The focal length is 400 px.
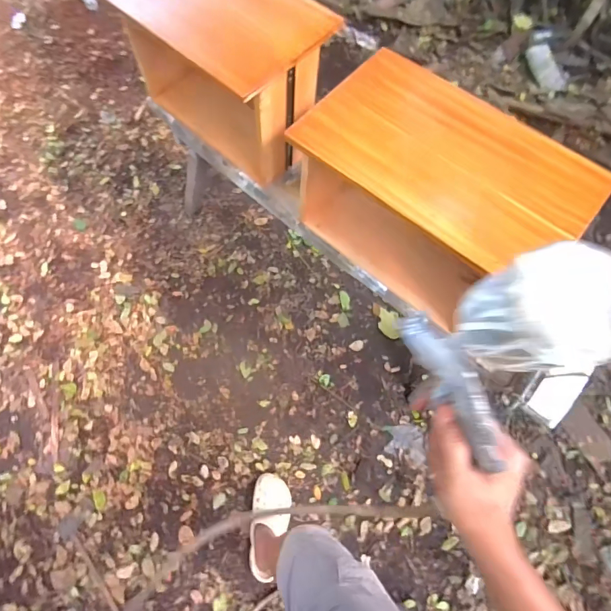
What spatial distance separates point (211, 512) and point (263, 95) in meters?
1.132

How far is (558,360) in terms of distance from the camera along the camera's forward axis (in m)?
0.256

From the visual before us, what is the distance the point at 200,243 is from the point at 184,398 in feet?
1.861

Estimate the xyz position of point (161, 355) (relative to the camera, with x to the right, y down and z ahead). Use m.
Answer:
(-0.497, 0.170, 1.336)

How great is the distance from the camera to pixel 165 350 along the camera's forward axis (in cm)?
134.3

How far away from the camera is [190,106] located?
1121 millimetres

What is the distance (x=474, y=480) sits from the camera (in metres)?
0.335

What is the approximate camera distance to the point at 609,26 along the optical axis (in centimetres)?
168.1

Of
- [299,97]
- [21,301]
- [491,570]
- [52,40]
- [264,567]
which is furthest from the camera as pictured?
[52,40]

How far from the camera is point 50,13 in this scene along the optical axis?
176.8 cm

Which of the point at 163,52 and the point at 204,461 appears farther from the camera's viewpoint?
the point at 204,461

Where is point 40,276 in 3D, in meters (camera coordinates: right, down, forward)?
(-0.974, -0.107, 1.389)

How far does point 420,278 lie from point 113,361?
3.321 ft

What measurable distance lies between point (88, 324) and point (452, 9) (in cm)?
212.6

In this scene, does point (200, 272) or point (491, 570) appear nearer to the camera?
point (491, 570)

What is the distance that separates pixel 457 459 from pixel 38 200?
5.677 ft

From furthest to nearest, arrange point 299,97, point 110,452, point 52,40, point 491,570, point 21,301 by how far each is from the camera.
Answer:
point 52,40 → point 21,301 → point 110,452 → point 299,97 → point 491,570

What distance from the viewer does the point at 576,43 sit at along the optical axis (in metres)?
1.715

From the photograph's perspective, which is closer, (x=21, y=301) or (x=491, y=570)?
(x=491, y=570)

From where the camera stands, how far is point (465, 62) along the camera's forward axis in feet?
5.974

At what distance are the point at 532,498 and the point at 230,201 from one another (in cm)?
138.9

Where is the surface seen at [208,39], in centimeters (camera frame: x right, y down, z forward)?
(-21.4, -58.4, 83.7)

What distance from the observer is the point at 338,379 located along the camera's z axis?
1.356 meters
